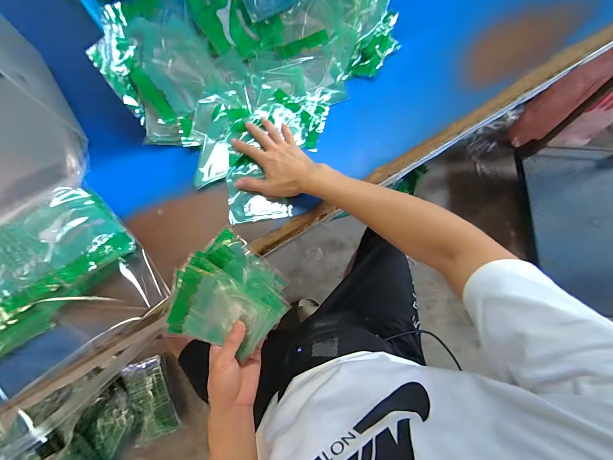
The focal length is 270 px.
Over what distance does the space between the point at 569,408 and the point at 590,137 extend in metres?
1.946

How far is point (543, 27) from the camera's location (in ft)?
2.129

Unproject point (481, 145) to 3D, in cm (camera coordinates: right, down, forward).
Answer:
(92.8, -45.0, 145.3)

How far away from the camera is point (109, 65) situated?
0.447 m

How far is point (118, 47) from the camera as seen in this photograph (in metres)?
0.457

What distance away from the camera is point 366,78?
56.9 centimetres

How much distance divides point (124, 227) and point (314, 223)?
0.322 metres

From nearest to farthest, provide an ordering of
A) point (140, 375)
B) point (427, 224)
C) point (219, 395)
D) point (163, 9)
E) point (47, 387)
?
1. point (427, 224)
2. point (219, 395)
3. point (47, 387)
4. point (163, 9)
5. point (140, 375)

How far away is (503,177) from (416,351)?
3.684 ft

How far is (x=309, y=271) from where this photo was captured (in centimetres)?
121.3

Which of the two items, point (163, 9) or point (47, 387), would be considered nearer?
point (47, 387)

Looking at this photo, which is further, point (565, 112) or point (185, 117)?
point (565, 112)

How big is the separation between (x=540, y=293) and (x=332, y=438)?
0.270 m

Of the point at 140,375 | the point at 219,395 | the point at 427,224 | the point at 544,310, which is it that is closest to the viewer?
the point at 544,310

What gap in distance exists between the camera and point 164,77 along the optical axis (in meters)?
0.489

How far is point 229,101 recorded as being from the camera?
52.2cm

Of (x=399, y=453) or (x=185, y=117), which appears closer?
(x=399, y=453)

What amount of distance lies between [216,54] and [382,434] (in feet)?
2.095

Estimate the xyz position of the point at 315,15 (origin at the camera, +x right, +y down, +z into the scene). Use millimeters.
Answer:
(16, -407, 520)

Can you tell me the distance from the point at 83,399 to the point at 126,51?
0.566 metres

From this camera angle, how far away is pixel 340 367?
43.4 centimetres

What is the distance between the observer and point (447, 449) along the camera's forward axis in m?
0.229

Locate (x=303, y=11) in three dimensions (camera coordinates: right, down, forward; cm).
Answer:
(-0.6, -41.2, 51.6)
